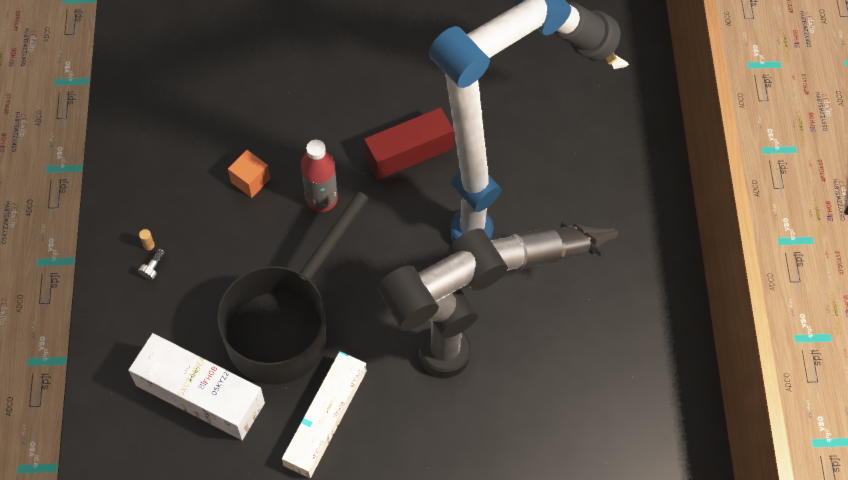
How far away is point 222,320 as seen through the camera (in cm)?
219.2

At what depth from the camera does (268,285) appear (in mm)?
2256

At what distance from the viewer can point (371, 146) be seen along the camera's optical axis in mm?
2344

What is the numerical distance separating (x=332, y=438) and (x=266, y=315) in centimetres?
24.0

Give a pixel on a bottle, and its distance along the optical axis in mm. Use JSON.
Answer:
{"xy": [319, 177], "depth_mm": 2248}

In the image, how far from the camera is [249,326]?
225.5 centimetres

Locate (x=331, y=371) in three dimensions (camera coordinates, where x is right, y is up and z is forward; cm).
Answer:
(-14.8, -21.0, 218.5)

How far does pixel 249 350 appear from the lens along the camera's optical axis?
223.6cm

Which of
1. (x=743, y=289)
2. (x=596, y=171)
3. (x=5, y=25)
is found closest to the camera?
(x=743, y=289)

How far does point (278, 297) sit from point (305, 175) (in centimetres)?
20.9

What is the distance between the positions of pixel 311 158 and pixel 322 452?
1.552ft

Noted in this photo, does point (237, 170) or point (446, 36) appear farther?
point (237, 170)

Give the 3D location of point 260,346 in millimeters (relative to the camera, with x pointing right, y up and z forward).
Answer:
(-268, -175, 2240)

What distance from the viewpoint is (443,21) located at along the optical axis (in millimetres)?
2537

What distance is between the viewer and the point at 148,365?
2.148 meters

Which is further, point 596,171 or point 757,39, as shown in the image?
point 757,39

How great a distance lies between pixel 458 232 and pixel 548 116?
0.995 ft

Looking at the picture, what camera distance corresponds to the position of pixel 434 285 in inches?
76.69
